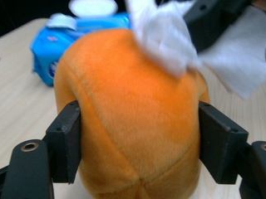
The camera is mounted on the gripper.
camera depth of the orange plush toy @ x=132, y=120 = 7 centimeters
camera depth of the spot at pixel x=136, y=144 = 7 centimeters
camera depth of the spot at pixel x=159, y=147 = 7 centimeters
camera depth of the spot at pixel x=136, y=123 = 7 centimeters
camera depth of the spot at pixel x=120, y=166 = 7 centimeters
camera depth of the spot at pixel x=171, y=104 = 7 centimeters
